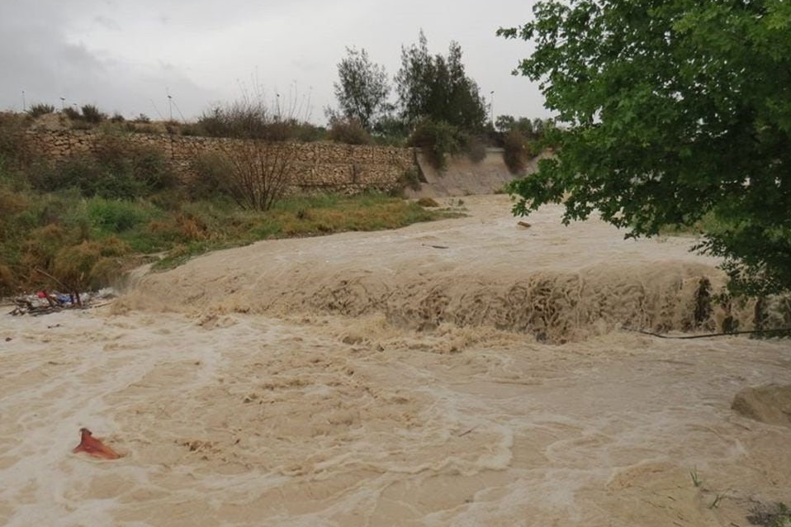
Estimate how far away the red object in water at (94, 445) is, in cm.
437.5
